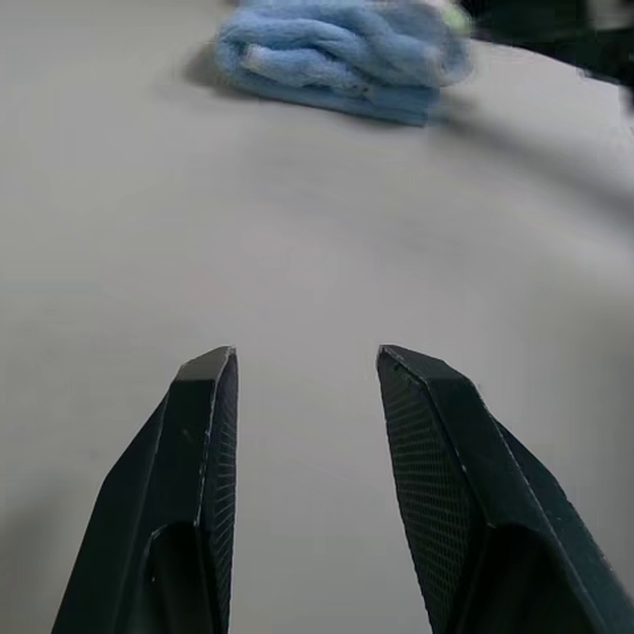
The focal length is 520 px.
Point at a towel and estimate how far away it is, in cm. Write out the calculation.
Location: (378, 60)
Opposite edges: (215, 62), (469, 62)
Size in the image = 469 - 215 = 254 px
Actual size ≈ 16.7 cm
Depth = focal length · actual size / size in the image = 520 · 16.7 / 254 = 34.2 cm
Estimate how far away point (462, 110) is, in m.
0.383
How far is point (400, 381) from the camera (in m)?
0.086
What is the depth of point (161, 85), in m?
0.334
